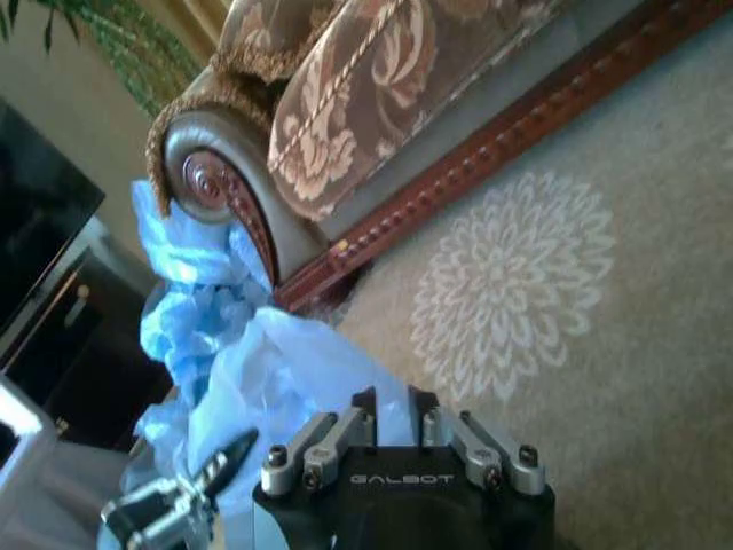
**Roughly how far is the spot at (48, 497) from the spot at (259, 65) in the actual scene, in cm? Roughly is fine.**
149 cm

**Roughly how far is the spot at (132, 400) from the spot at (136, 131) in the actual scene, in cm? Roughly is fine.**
124 cm

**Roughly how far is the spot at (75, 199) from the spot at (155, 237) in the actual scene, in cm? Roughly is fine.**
89 cm

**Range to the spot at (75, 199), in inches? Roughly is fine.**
76 in

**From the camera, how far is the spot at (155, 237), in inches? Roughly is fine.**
56 in

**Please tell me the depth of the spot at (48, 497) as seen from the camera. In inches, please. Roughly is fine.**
56 in

